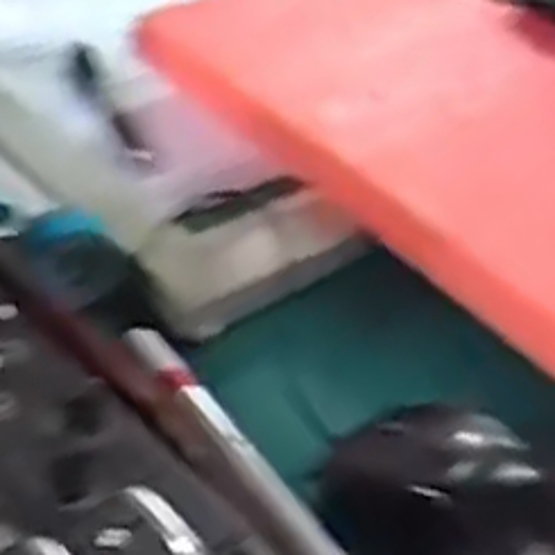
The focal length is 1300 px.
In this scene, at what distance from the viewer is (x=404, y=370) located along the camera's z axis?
0.537 meters

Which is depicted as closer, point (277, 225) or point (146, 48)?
point (277, 225)

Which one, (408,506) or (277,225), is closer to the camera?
(408,506)

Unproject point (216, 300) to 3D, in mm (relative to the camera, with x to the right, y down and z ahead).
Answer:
(-26, 9, 557)

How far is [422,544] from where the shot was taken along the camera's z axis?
465 millimetres

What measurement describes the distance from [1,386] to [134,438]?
5.2cm

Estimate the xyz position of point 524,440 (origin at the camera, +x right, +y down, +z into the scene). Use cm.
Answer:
(9.4, 6.1, 50.1)

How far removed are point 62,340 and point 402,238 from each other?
186 millimetres

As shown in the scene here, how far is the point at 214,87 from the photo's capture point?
65.8 centimetres

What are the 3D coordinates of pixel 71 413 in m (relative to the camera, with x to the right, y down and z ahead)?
(-0.066, 0.043, 0.424)

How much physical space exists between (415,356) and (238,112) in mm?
173

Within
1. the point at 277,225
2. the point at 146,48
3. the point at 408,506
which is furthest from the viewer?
the point at 146,48

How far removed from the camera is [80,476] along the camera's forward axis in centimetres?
40.7

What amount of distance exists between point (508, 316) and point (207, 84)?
20.7 cm

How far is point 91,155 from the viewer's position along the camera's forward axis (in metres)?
0.660

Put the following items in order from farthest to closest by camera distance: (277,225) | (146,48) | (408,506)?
(146,48)
(277,225)
(408,506)

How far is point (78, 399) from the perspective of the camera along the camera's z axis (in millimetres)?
430

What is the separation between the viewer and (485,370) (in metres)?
0.540

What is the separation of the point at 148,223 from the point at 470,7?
0.840 feet

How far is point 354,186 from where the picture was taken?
1.993 ft

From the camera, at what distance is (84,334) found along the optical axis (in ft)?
1.554
